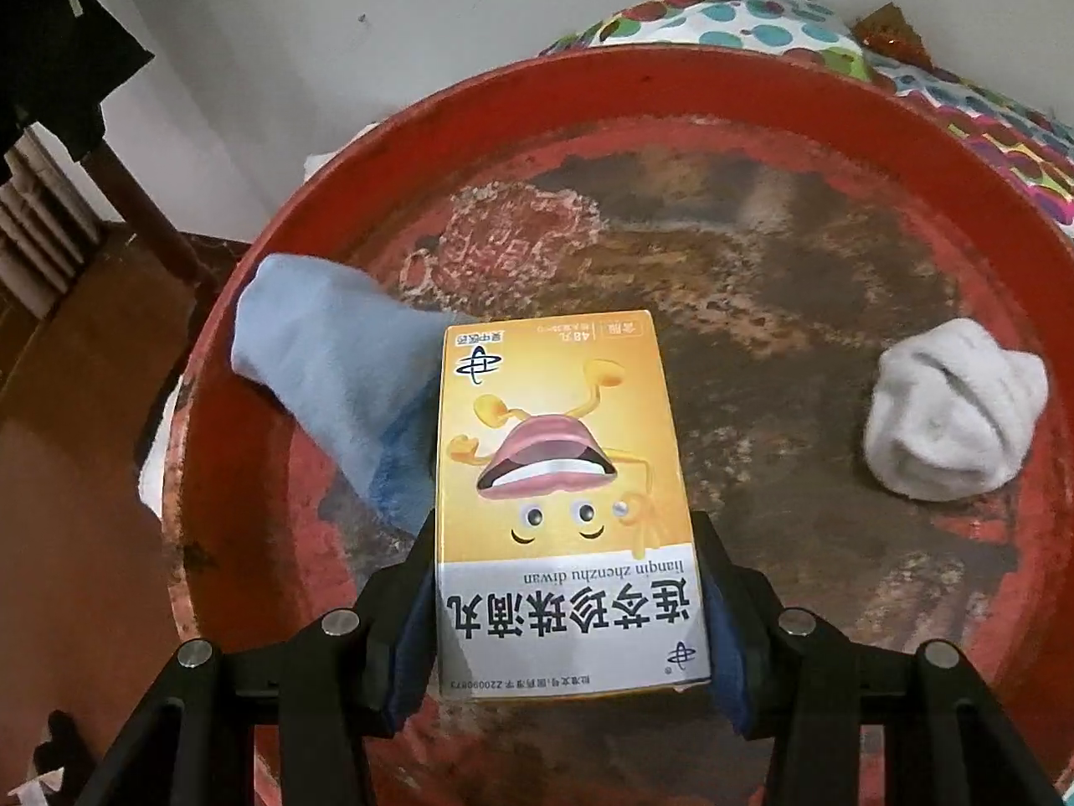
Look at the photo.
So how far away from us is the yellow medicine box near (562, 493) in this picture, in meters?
Roughly 0.102 m from the viewpoint.
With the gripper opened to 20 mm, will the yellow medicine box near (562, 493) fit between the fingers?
No.
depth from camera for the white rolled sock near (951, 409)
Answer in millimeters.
Depth: 109 mm.
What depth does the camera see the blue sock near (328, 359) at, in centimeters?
Estimated at 12.4 cm.
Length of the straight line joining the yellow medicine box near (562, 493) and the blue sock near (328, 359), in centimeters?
Somewhere around 7.1 cm.
